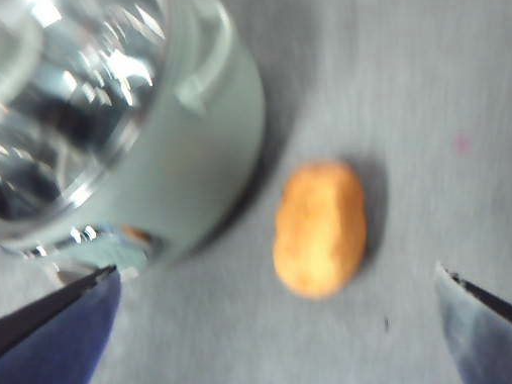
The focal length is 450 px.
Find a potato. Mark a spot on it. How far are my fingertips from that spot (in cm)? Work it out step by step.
Where the fingertips would meet: at (286, 277), depth ~ 13.4 cm
Potato: at (320, 226), depth ~ 28.6 cm
Ahead = object depth - fingertip depth = 28.6 - 13.4 = 15.2 cm
Right of the fingertips ~ 2.1 cm
Down from the fingertips ~ -0.2 cm
Distance = sqrt(ahead**2 + right**2 + down**2) = sqrt(15.2**2 + 2.1**2 + (-0.2)**2) = 15.3 cm
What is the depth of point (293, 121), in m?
0.386
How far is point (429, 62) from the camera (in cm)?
34.3
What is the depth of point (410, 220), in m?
0.314
